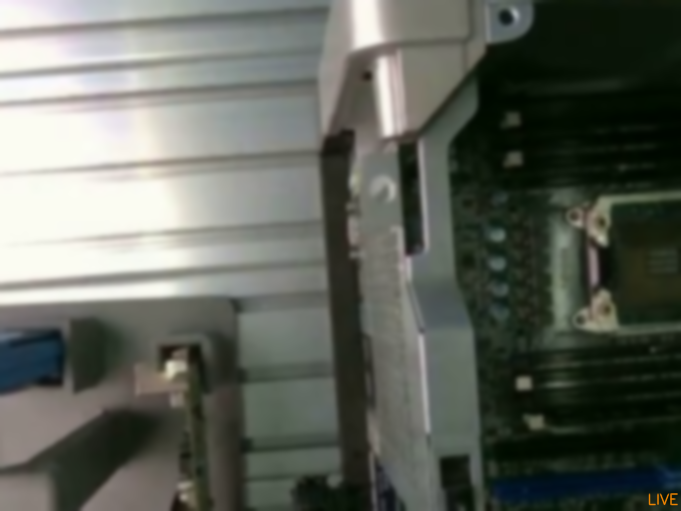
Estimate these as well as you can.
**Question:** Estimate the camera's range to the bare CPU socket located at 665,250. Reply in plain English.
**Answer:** 14.5 inches.

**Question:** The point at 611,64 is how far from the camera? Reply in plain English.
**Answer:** The point at 611,64 sits about 13.1 inches away.

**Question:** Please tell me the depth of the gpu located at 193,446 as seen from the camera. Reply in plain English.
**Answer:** Its depth is about 11.1 inches.

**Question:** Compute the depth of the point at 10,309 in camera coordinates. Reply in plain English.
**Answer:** 13.8 inches.

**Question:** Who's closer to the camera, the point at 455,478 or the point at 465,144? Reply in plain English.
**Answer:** The point at 455,478 is closer.

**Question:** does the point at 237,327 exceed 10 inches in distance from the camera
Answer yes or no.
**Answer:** Yes.

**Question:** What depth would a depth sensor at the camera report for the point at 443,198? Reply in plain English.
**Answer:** The depth is 8.8 inches.

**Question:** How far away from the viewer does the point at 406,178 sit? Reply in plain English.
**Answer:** Somewhere near 8.8 inches.

